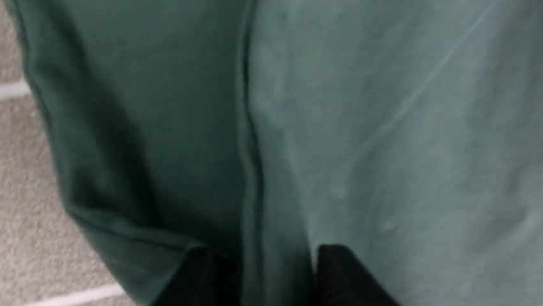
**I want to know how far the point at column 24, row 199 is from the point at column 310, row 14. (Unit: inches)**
2.9 inches

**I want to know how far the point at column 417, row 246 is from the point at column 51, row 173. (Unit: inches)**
3.3 inches

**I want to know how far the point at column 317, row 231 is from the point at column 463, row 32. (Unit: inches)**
2.1 inches

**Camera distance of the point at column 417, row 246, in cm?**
13.5 centimeters

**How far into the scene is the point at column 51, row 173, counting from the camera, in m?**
0.125 meters

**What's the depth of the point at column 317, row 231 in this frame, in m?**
0.131 meters

